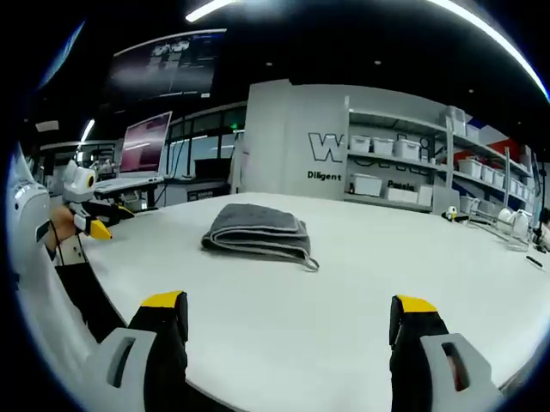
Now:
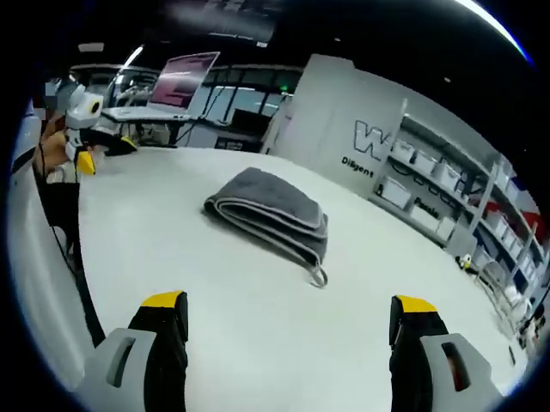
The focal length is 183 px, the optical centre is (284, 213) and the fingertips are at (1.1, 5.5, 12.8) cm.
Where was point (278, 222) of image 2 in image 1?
[264, 235]
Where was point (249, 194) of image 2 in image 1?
[235, 222]
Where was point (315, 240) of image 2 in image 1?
[299, 239]
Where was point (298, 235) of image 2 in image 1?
[283, 240]
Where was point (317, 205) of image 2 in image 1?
[292, 215]
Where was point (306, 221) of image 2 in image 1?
[286, 227]
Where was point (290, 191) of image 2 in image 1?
[267, 211]
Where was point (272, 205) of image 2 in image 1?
[256, 224]
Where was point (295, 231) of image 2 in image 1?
[279, 237]
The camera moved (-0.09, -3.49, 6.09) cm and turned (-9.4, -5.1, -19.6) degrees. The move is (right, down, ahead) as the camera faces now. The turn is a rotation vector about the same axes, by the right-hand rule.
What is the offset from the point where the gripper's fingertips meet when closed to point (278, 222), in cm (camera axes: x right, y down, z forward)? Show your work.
Same point in image 1: (264, 235)
Lens distortion: small
Without the rotation = (264, 235) rotated by (9.4, 5.1, 19.6) degrees = (279, 200)
Disparity in y = 200 - 222 = -22 px
Pixels from centre = 200 - 213 = -13 px
Depth = (focal length * move down - pixels from centre * move ahead) / disparity = (183 * (-3.49) - (-13) * 6.09) / (-22) = (-638.67 - (-79.17)) / (-22) = -559.5 / (-22) = 25.4 cm
Right of the camera = (x - centre x) * depth / focal length = (278 - 284) * 25.4 / 183 = -0.8 cm
Down from the camera = (y - centre y) * depth / focal length = (222 - 213) * 25.4 / 183 = 1.2 cm
Offset = (right, down, depth) - fingertips = (-0.8, 1.2, 25.4) - (1.1, 5.5, 12.8) = (-1.9, -4.3, 12.6) cm
Would the fingertips close on that exact spot? no
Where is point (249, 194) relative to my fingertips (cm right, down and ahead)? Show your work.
Same point in image 1: (235, 222)
Lens distortion: small
Without the rotation = (235, 222) rotated by (9.4, 5.1, 19.6) degrees = (256, 178)
Disparity in y = 178 - 194 = -16 px
Pixels from centre = 178 - 213 = -35 px
Depth = (focal length * move down - pixels from centre * move ahead) / disparity = (183 * (-3.49) - (-35) * 6.09) / (-16) = (-638.67 - (-213.15)) / (-16) = -425.52 / (-16) = 26.6 cm
Right of the camera = (x - centre x) * depth / focal length = (249 - 284) * 26.6 / 183 = -5.1 cm
Down from the camera = (y - centre y) * depth / focal length = (194 - 213) * 26.6 / 183 = -2.8 cm
Offset = (right, down, depth) - fingertips = (-5.1, -2.8, 26.6) - (1.1, 5.5, 12.8) = (-6.2, -8.3, 13.8) cm
Would the fingertips close on that exact spot? no
